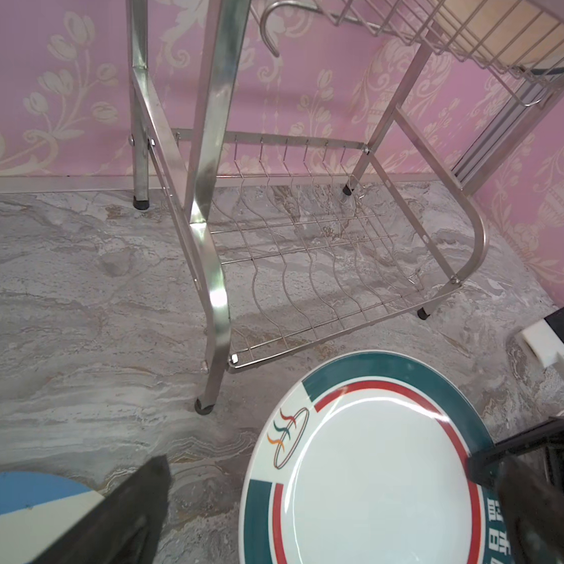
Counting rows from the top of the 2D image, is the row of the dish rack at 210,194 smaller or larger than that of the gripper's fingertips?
smaller
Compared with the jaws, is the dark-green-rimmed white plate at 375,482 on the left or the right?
right
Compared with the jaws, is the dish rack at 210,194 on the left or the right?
left
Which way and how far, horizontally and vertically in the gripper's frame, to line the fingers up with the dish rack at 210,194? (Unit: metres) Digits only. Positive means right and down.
-0.071, -0.040
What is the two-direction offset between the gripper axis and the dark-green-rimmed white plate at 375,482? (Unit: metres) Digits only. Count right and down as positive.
0.034, 0.153
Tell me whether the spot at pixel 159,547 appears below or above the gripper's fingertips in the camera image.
below
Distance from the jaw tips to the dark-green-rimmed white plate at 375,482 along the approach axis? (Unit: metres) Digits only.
0.103
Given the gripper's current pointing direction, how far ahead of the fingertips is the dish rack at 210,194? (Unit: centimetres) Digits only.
14.3
